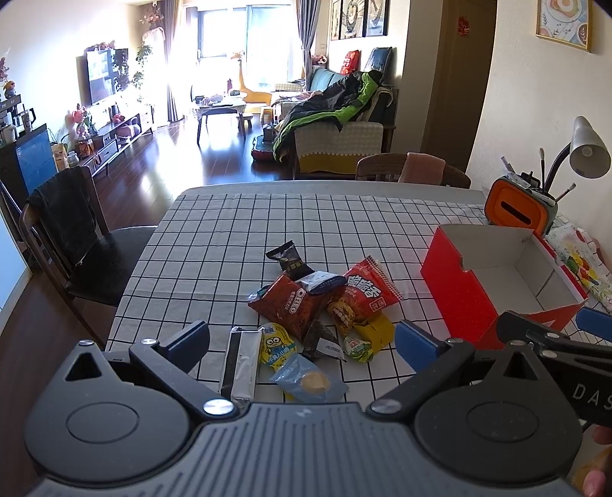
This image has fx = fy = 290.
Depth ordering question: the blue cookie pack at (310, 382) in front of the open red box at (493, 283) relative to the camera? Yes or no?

Yes

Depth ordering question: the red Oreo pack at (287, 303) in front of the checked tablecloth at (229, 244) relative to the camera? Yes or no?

Yes

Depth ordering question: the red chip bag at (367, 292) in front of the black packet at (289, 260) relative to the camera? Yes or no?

Yes

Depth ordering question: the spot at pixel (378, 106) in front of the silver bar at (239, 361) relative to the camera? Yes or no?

No

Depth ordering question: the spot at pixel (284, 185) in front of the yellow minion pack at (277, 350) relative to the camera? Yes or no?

No

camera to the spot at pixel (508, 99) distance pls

Looks like 92.6cm.

